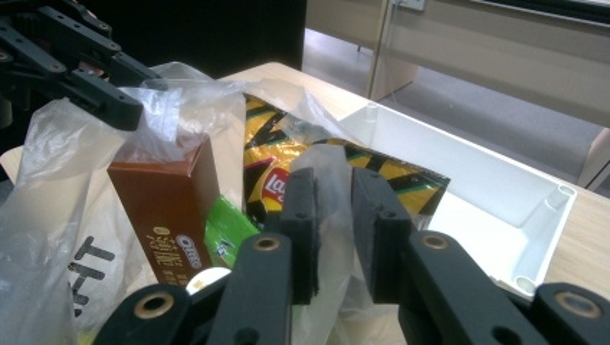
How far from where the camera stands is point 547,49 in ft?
4.26

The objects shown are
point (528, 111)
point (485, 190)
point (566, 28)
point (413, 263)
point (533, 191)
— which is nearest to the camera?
point (413, 263)

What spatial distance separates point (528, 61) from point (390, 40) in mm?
674

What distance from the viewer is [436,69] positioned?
1.64 m

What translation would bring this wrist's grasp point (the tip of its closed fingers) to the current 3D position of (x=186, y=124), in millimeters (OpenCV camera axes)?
(-87, -39, 94)

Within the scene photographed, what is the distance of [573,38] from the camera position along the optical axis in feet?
4.03

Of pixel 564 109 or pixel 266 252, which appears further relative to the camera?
pixel 564 109

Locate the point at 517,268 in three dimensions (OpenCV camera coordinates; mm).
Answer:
(249, 111, 363)

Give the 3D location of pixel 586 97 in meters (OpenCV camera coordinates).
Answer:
(1.171, -0.318, 1.291)

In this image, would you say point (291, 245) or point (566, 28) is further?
point (566, 28)

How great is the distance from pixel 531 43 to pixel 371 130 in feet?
4.17

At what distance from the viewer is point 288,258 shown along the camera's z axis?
0.210ft

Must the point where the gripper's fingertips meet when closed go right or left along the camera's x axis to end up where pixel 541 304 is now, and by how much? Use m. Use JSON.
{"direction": "right", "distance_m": 0.032}

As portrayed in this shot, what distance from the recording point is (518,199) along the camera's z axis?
0.41m

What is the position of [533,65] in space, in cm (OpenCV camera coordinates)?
(100.0, -47.3, 135.7)

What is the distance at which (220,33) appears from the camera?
4.871 ft

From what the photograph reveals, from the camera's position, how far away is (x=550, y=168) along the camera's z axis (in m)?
1.60

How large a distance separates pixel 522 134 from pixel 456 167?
177.0 centimetres

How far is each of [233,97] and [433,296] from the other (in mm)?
211

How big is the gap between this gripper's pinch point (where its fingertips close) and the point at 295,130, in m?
0.12

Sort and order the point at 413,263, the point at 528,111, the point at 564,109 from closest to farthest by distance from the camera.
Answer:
the point at 413,263 < the point at 564,109 < the point at 528,111

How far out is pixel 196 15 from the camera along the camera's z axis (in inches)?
53.70

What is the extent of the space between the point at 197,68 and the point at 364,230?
1.59 metres

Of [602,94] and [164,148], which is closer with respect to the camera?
[164,148]

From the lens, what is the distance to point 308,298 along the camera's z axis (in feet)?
0.25

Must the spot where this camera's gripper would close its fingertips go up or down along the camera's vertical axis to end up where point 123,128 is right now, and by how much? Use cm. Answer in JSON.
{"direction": "up", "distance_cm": 3.4}

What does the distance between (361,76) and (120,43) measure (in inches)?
63.61
